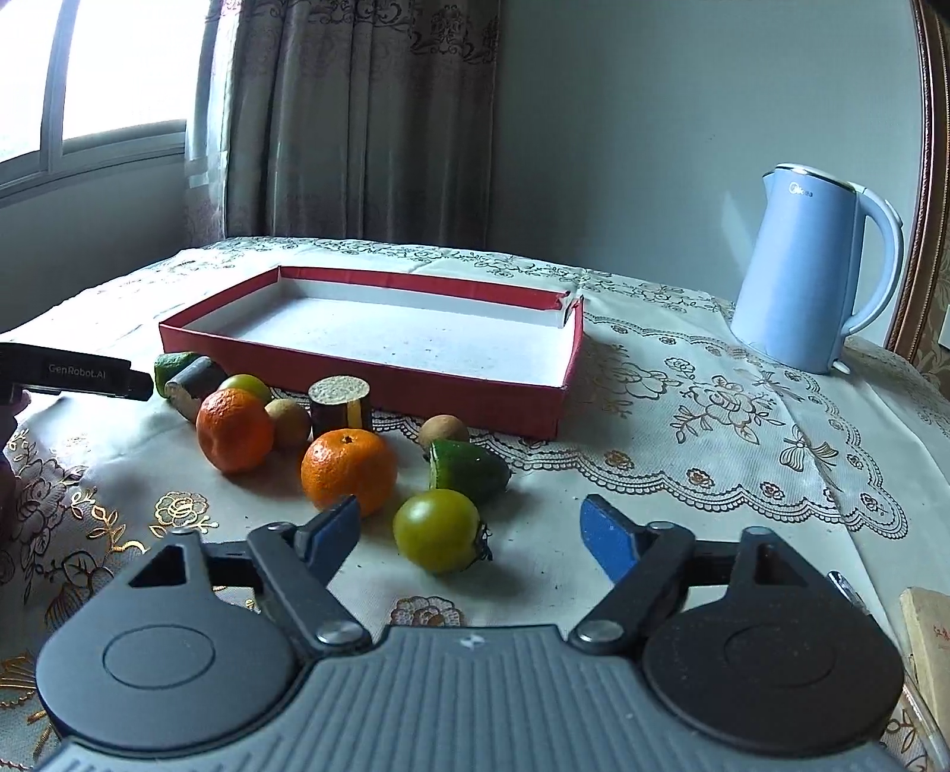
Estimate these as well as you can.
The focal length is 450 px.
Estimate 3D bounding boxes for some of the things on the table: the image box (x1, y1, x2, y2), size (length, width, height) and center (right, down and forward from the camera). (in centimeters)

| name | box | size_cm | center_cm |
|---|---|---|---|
| green tomato | [393, 489, 490, 574] | [3.5, 2.0, 3.2] | [-1.3, 6.0, 16.4] |

